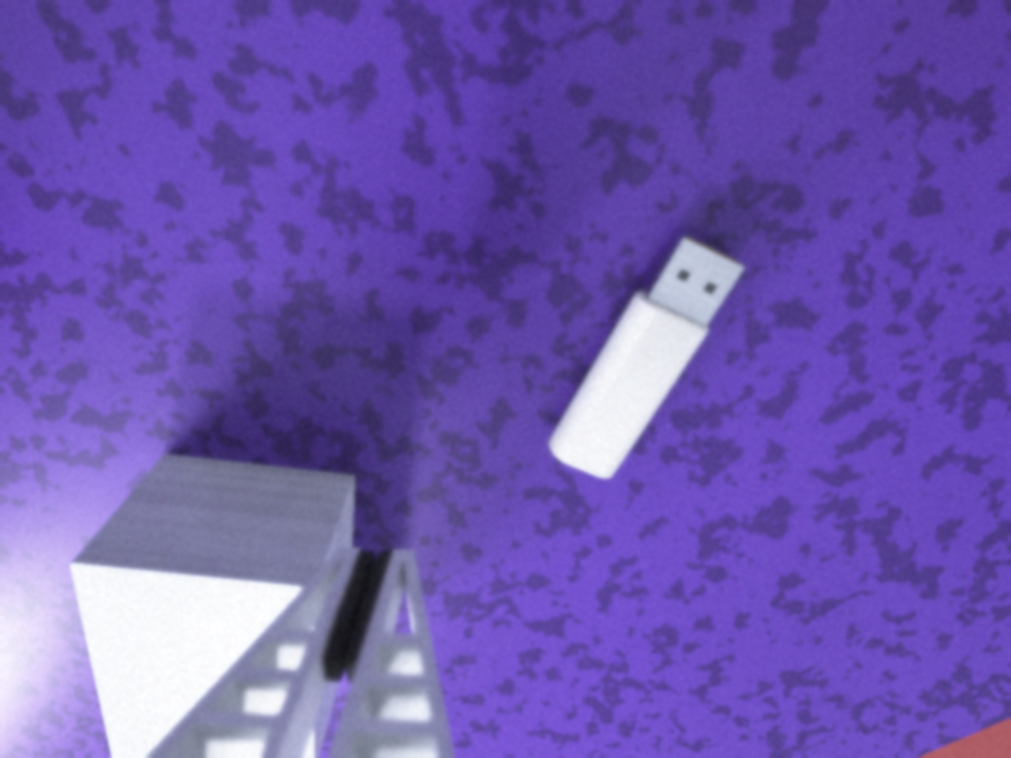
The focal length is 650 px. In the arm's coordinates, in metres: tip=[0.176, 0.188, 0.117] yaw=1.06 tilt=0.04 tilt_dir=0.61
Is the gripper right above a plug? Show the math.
Plug: pixel (645, 356)
Going straight down, the gripper lands at: (408, 442)
Error right in the picture ≈ 0.044 m
Error up in the picture ≈ 0.024 m
Picture right, in the arm's axes = (cos(yaw), sin(yaw)) = (cos(1.06), sin(1.06)) = (0.489, 0.872)
Picture up, in the arm's axes = (-sin(yaw), cos(yaw)) = (-0.872, 0.489)
Move = error right × picture right + error up × picture up = 0.044 × (0.489, 0.872) + 0.024 × (-0.872, 0.489) = (0.001, 0.050) m
Goal = tip + move = (0.176, 0.188) + (0.001, 0.050) = (0.177, 0.238) m
Length of the move = √(0.001² + 0.050²) = 0.050 m
Lined up (within 0.02 m)? 0.050 ≥ 0.02, so no
